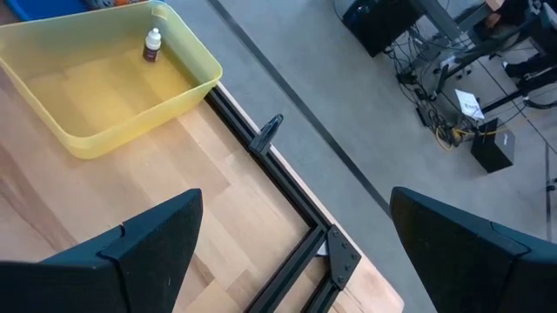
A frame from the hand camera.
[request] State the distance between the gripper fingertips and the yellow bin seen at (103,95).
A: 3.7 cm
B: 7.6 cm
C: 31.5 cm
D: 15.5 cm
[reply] C
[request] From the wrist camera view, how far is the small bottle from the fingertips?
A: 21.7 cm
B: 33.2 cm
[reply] B
